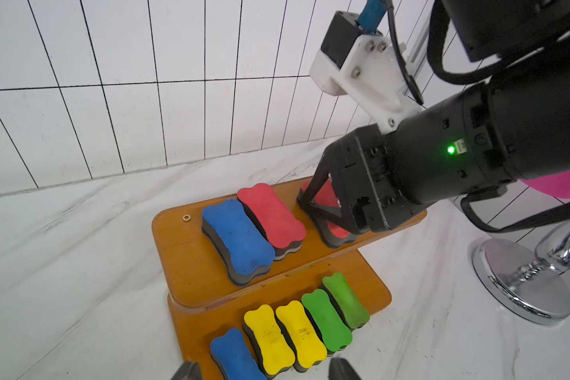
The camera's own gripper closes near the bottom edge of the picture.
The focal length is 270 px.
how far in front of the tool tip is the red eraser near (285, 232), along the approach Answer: approx. 13 cm
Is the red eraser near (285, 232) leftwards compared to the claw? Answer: no
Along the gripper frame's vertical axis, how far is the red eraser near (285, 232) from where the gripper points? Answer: down by 2 cm
